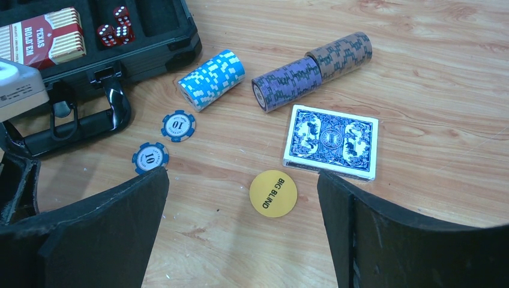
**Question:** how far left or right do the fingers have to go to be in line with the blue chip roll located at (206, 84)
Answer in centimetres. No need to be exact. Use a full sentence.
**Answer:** I need to move sideways to line up with the blue chip roll located at (206, 84), and the move is 4 cm left.

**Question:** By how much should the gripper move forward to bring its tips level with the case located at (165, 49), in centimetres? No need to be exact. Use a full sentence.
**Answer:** In the pointing direction, the distance still to close between the jaws and the case is 18 cm.

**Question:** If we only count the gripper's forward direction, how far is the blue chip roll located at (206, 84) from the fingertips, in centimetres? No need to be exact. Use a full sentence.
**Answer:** Projected onto the approach axis, the distance from the fingertips to the blue chip roll located at (206, 84) comes to 14 cm.

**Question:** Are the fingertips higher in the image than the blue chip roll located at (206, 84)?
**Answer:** No.

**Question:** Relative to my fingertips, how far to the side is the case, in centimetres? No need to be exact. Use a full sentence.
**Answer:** Laterally, the case lies away from the gripper tips by 9 cm left.

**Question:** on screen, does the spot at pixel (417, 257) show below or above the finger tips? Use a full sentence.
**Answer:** The spot at pixel (417, 257) appears below the finger tips in the image.

